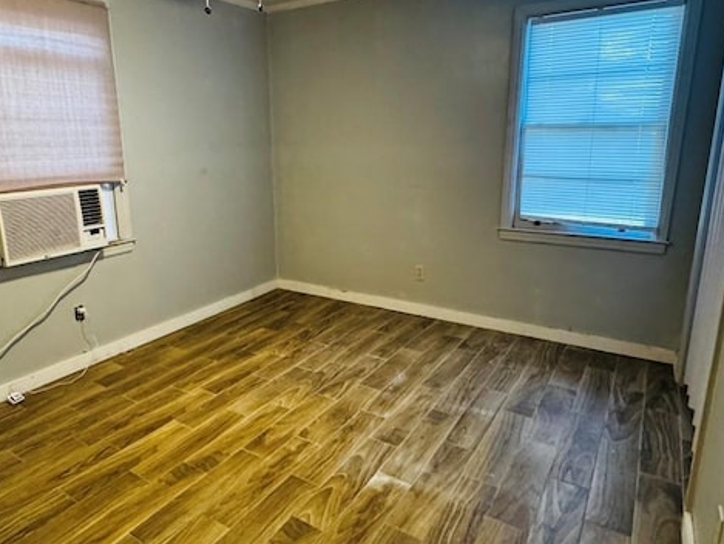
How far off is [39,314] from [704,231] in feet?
12.4

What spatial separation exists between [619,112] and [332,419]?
2.53 m

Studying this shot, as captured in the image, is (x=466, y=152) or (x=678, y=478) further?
(x=466, y=152)

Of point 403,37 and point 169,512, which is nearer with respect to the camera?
point 169,512

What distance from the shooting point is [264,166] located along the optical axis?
4363mm

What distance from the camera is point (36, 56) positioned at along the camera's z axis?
251cm

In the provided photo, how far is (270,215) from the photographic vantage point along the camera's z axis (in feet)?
14.9

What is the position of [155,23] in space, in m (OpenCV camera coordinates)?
(-1.43, -1.72, 3.16)

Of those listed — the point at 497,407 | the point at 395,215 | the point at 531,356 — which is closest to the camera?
the point at 497,407

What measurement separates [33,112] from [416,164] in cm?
262

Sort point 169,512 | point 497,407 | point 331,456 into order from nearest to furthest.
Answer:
point 169,512 → point 331,456 → point 497,407

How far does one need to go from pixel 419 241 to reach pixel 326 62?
5.48ft

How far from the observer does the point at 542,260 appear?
3.57m

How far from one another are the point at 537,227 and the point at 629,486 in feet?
5.91

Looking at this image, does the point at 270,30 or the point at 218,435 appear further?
the point at 270,30

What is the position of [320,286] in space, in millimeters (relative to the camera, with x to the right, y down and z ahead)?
(-407, 133, 4567)

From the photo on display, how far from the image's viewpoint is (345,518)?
193 centimetres

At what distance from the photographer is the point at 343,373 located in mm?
3100

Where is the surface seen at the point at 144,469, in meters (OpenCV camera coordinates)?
(-0.99, 0.89, 2.15)

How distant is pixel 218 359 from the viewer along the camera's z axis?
127 inches

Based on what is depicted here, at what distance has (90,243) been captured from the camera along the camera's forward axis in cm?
290

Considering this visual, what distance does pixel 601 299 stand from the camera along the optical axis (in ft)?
11.3

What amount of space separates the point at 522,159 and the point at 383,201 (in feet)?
3.65
